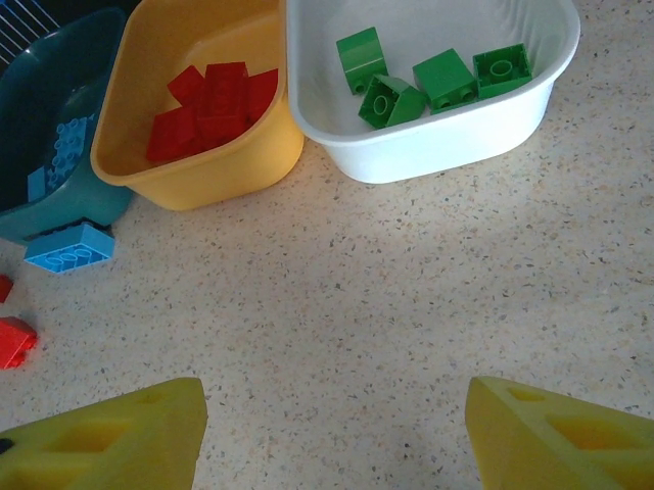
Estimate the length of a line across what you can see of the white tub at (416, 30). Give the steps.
Actual size ≈ 14.8 cm
Opposite edges: (289, 91), (550, 91)
Apparent size = 550 - 289 = 261 px
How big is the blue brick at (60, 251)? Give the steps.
Actual size ≈ 7.2 cm
Opposite edges: (26, 261), (112, 237)
Apparent size = √((112 - 26)² + (261 - 237)²) = 89 px
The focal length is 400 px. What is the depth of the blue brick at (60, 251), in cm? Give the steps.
Distance = focal length × actual size / apparent size = 400 × 7.2 / 89 = 32.4 cm
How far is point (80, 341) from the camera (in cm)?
31.5
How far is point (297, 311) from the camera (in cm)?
26.1
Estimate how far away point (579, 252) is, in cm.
21.8
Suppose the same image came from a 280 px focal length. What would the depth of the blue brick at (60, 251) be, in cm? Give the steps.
Distance = focal length × actual size / apparent size = 280 × 7.2 / 89 = 22.7 cm
